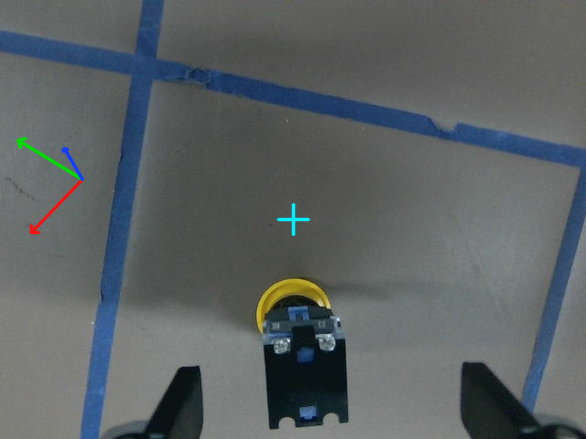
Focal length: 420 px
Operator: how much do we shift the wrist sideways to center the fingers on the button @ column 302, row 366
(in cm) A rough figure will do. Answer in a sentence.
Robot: I'd say 1 cm left.
